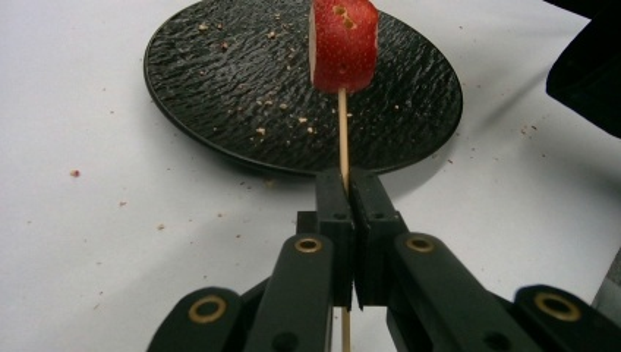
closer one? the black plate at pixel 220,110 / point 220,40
black plate at pixel 220,110
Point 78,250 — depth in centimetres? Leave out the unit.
13.7
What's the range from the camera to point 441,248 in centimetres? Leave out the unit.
6.9
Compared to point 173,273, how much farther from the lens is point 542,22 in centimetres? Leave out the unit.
23.0
